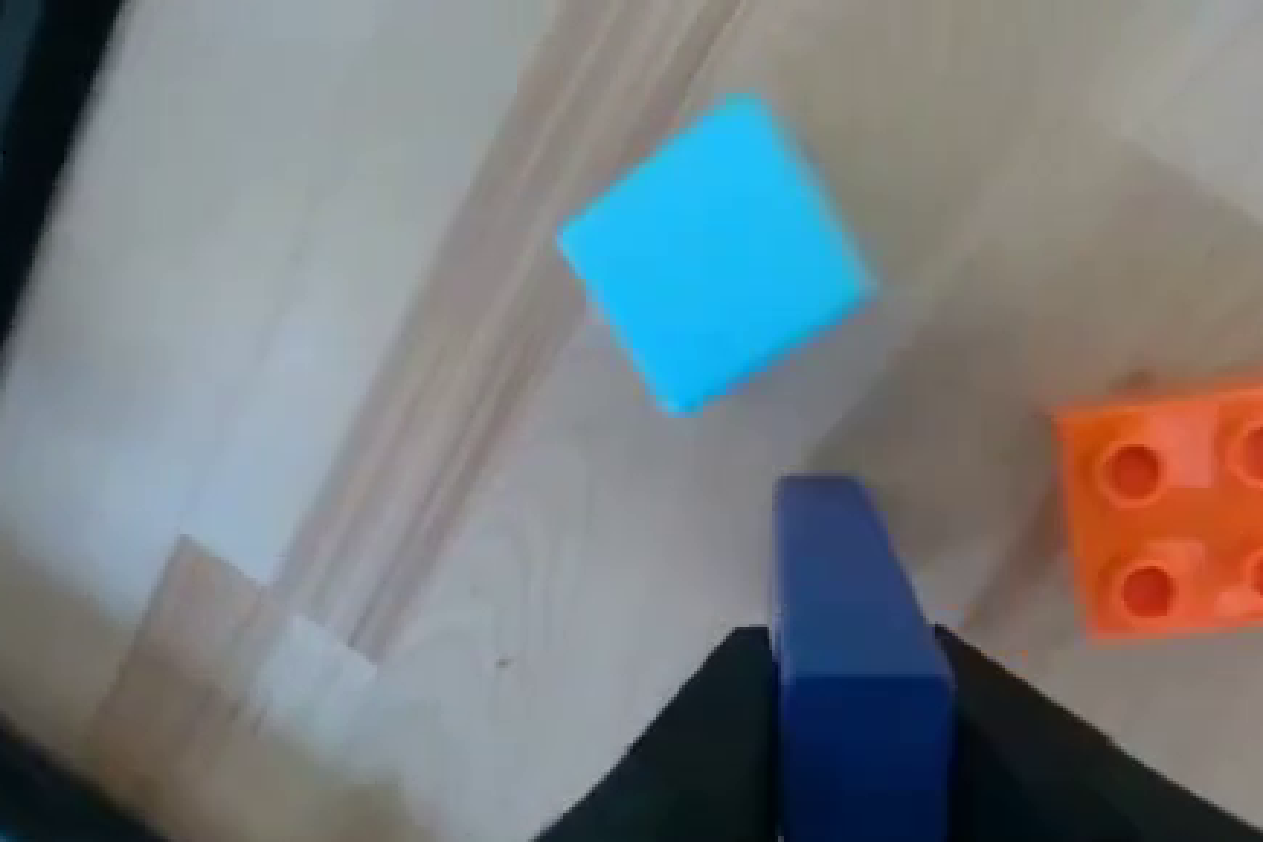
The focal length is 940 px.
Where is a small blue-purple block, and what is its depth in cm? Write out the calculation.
Location: (869, 683)
Endpoints: (782, 702), (953, 702)
Size in pixels = 953 - 782 = 171 px
True size ≈ 1.4 cm
Depth = focal length * true size / size in pixels = 940 * 1.4 / 171 = 7.7 cm
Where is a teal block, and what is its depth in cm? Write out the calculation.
Location: (712, 256)
Endpoints: (649, 157), (781, 356)
Size in pixels = sqrt((781 - 649)^2 + (356 - 157)^2) = 239 px
True size ≈ 2.8 cm
Depth = focal length * true size / size in pixels = 940 * 2.8 / 239 = 11.0 cm
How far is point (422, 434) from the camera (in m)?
0.16
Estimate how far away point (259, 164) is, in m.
0.16
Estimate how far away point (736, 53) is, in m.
0.14
